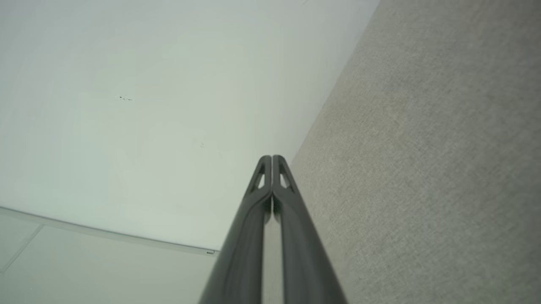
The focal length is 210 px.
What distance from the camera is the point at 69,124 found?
0.642 metres

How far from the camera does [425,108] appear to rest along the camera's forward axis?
174mm

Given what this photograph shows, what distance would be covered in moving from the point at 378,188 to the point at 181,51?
0.564m

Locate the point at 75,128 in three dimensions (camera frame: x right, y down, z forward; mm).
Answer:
(-628, -74, 650)

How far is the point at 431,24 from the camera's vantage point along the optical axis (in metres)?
0.192

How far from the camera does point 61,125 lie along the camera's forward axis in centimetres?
64.5

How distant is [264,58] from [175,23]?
23.7 cm

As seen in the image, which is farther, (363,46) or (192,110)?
(192,110)

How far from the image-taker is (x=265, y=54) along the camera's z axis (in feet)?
1.794

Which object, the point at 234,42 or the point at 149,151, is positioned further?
the point at 149,151

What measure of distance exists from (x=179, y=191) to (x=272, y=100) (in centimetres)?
50.8

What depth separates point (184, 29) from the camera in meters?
0.514

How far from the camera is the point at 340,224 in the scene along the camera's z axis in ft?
0.775

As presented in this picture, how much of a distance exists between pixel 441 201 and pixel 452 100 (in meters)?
0.078

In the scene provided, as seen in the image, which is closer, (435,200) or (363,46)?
(435,200)

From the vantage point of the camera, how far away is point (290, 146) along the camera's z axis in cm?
69.9

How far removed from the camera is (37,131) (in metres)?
0.648

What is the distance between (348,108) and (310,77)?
318 millimetres

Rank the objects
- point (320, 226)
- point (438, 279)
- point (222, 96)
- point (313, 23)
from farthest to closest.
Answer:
point (222, 96) > point (313, 23) > point (320, 226) > point (438, 279)

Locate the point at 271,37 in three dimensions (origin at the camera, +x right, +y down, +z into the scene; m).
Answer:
(0.005, -0.290, 0.526)

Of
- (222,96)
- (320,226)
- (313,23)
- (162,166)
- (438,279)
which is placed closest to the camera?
(438,279)

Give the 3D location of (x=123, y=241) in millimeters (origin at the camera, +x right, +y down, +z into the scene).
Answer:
(-633, 393, 879)

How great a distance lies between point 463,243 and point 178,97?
0.654 meters
